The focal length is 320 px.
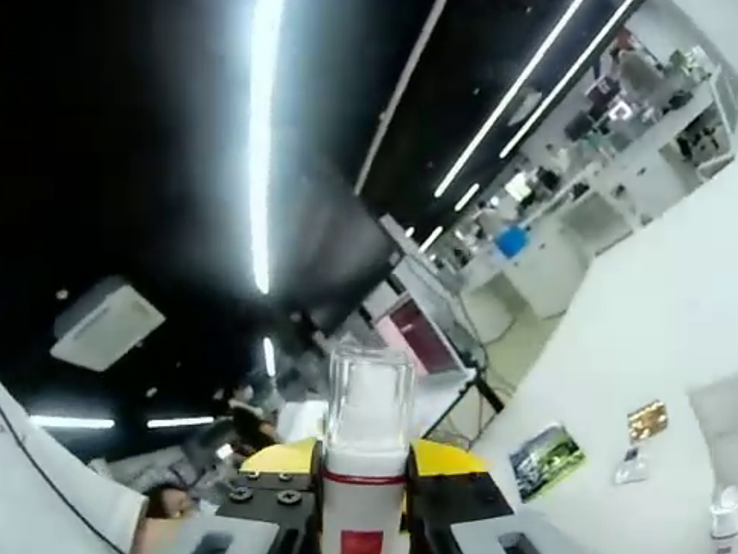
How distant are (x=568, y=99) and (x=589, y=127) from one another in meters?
0.560

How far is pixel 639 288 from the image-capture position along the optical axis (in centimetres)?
58.6

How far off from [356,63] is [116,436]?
19.581ft

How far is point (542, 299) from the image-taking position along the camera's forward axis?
8.861 ft

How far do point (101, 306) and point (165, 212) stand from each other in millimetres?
926

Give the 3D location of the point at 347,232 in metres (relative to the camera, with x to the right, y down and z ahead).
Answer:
(-0.046, -0.097, 0.691)

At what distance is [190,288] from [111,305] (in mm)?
1059

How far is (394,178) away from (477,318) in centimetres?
223.6

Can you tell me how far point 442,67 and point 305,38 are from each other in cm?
180.5

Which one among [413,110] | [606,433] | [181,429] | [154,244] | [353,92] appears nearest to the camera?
[606,433]

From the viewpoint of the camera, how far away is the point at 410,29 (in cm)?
223.0

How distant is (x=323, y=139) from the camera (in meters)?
2.903

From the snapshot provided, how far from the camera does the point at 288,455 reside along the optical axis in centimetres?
9.1

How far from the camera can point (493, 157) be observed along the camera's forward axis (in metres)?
5.258

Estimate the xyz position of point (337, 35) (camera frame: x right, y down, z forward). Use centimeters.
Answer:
(-24.0, -189.6, 199.3)

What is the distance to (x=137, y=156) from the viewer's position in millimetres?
1652

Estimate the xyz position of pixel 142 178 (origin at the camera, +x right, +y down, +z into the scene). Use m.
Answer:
(-1.598, -0.732, 1.802)

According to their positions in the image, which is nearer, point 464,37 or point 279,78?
point 279,78

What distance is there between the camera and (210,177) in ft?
7.359

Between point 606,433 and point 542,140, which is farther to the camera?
point 542,140

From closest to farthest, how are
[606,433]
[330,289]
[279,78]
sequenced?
[606,433], [330,289], [279,78]

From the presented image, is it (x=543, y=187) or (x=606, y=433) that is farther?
(x=543, y=187)

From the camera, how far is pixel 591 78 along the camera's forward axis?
3334 mm
